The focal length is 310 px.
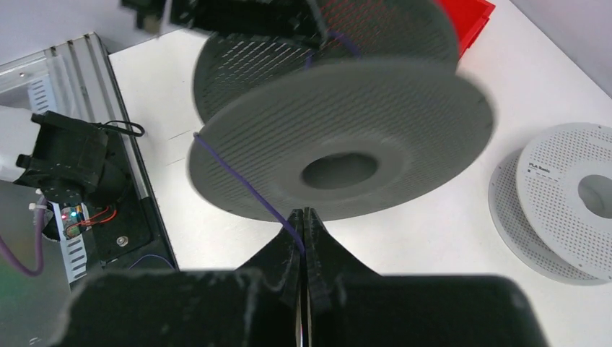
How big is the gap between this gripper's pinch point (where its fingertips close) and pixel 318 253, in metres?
0.061

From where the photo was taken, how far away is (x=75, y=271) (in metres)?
0.404

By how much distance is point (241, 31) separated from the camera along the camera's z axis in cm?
15.6

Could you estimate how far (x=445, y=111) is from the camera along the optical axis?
148mm

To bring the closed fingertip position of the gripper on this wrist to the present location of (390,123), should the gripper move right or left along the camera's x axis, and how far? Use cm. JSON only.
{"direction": "right", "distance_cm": 4.2}

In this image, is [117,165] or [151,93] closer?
[117,165]

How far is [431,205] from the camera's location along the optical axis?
0.432 m

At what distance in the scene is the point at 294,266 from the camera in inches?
3.14

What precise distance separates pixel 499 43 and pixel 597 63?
15.3 cm

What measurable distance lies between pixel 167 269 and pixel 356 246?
0.820 ft

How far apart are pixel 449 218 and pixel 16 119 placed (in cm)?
51.1

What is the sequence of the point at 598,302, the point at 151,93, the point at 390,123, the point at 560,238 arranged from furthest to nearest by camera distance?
1. the point at 151,93
2. the point at 598,302
3. the point at 560,238
4. the point at 390,123

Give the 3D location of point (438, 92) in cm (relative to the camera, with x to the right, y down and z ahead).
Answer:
(5.8, -3.7, 13.7)

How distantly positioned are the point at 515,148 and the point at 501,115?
0.059 m

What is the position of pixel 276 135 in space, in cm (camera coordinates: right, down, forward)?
(-1.5, -1.9, 15.0)

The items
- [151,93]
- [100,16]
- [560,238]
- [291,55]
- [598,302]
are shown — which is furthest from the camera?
[100,16]

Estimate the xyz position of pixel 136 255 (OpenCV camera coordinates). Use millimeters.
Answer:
(-226, 105, 412)

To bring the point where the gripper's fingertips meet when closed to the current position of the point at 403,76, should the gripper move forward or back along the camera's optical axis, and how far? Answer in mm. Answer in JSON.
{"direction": "back", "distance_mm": 22}

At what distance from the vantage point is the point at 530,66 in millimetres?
519

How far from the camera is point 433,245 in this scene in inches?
16.25

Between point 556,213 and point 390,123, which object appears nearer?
point 390,123

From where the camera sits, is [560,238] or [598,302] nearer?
[560,238]

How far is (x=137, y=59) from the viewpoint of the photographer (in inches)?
20.90

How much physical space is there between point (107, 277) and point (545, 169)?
0.468m

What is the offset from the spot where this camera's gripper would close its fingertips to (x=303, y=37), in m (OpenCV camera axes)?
(0.000, -0.093, 0.020)

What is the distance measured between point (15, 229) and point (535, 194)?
0.674 meters

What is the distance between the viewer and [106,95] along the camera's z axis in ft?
1.663
